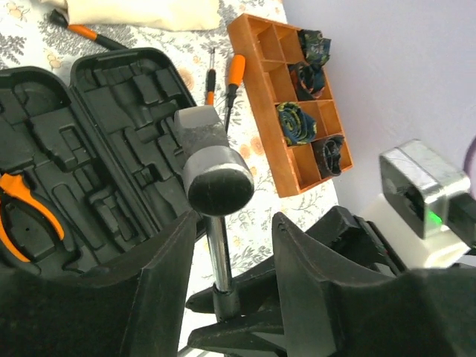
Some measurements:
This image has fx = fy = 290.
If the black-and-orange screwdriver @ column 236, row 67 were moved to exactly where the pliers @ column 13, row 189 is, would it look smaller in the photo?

no

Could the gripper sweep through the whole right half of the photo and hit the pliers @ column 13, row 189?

no

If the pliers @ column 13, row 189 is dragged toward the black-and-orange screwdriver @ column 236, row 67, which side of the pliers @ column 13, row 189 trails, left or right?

left

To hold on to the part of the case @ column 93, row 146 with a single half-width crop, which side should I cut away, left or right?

right

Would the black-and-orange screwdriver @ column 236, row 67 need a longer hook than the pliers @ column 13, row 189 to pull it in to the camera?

yes

